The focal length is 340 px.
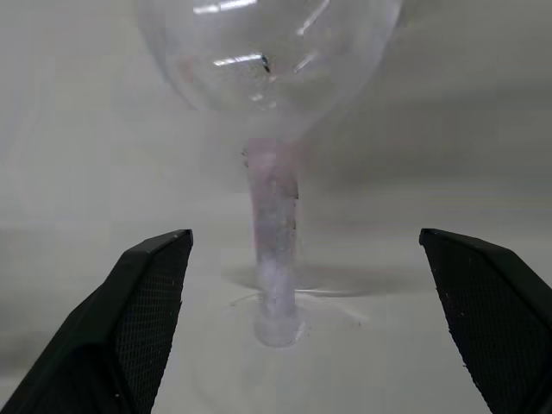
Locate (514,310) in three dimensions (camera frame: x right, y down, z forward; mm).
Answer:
(47, 20, 66)

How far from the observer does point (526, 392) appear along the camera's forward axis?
6.2 cm

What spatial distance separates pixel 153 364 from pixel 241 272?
0.315ft

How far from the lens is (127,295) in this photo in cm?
6.4

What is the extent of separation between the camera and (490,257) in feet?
0.245

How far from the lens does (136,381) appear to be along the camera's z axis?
0.213 feet

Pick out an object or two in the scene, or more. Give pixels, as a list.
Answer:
- stem (272, 259)

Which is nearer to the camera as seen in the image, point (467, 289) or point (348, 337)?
point (467, 289)

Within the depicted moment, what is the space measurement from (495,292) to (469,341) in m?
0.016

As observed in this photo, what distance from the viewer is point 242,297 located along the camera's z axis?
17.4cm

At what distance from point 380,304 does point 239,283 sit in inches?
2.73

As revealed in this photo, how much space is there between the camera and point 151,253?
0.077m

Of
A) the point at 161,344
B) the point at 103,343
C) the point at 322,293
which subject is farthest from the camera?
the point at 322,293

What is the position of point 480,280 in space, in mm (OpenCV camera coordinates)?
(46, 16, 76)

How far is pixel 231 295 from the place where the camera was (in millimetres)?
173

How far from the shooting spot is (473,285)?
7.8cm

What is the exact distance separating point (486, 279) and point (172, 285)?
73 millimetres

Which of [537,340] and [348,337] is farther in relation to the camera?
[348,337]
